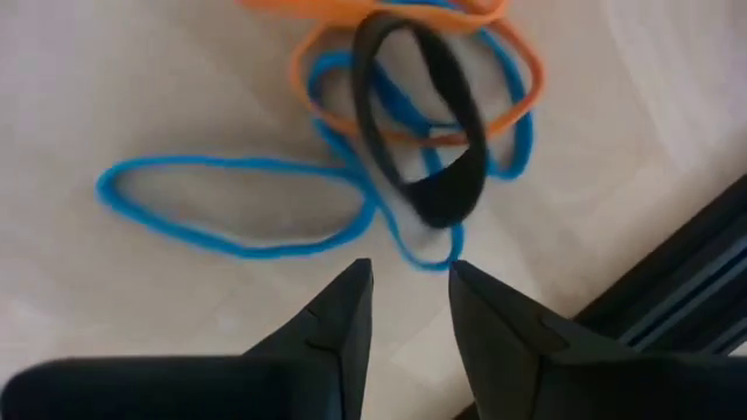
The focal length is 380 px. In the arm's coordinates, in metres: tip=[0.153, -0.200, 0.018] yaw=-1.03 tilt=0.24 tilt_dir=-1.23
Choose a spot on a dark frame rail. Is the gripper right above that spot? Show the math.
Dark frame rail: at (689, 268)
Going straight down, the gripper lands at: (386, 233)
Error right in the image ≈ 0.135 m
Error up in the image ≈ -0.027 m
Image right, in the arm's axes = (cos(yaw), sin(yaw)) = (cos(-1.03), sin(-1.03)) = (0.515, -0.857)
Image up, in the arm's axes = (-sin(yaw), cos(yaw)) = (0.857, 0.515)
Move = error right × image right + error up × image up = 0.135 × (0.515, -0.857) + (-0.027) × (0.857, 0.515) = (0.046, -0.130) m
Goal = tip + move = (0.153, -0.200) + (0.046, -0.130) = (0.199, -0.330) m
Length of the move = √(0.046² + (-0.130)²) = 0.138 m
Lined up (within 0.02 m)? 0.138 ≥ 0.02, so no
